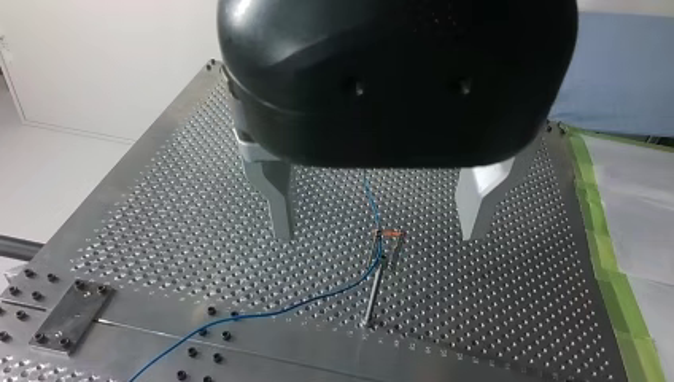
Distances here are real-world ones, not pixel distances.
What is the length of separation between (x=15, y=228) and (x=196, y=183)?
3.744ft

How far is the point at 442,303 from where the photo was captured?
0.67m

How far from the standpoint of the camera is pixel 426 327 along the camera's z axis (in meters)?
0.63

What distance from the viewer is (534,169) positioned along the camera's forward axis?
93.7 cm

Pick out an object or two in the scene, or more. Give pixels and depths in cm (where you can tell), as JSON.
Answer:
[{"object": "blue cable", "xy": [318, 298]}, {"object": "post", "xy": [375, 282], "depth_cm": 60.7}]

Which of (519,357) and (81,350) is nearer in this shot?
(81,350)

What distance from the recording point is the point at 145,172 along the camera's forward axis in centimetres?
80.2

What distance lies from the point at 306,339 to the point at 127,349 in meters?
0.21

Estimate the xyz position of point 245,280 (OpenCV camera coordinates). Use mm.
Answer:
(-132, 102, 656)

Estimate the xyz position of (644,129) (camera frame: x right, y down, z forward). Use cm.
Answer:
(67.7, -17.1, 108.6)

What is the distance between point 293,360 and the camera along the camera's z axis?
575 mm

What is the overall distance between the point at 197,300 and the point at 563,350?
477 mm

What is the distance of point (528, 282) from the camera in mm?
712

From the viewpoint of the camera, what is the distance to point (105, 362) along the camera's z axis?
1.794ft

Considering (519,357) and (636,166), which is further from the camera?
(636,166)

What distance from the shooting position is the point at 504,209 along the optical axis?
835mm

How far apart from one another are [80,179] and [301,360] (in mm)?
1533

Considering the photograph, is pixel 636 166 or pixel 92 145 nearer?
pixel 636 166
